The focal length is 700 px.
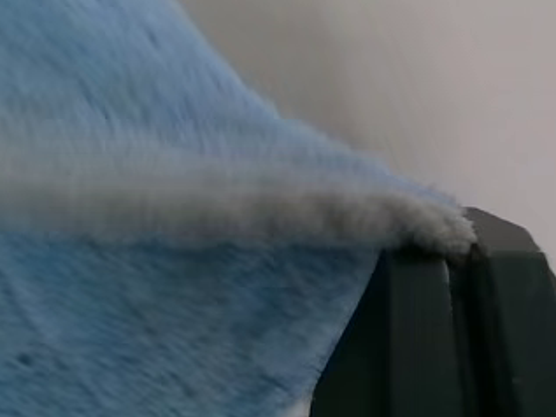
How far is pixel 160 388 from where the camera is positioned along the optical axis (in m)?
0.097

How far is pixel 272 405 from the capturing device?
3.81 inches

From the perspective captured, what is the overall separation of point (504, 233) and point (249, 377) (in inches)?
1.62

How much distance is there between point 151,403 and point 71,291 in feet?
0.061

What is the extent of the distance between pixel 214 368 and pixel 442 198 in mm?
40

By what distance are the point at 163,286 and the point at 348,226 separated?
1.15 inches

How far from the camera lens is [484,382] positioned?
6.3cm

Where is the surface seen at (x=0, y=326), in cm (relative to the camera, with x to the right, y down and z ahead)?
(-3.6, 1.6, 9.7)

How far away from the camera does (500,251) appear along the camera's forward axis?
0.072 m

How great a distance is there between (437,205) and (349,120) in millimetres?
72

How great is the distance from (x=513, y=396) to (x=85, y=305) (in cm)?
6.0

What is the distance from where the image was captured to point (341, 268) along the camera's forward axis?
89 mm

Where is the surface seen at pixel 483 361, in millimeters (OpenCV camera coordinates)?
(20, 15, 64)

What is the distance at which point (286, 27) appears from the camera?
0.469 feet

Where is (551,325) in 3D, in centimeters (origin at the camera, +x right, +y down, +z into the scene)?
(2.6, 1.1, 6.4)

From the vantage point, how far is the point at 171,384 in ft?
0.318

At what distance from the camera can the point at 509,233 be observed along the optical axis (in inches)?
3.02

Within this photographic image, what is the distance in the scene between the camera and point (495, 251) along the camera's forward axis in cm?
7.2
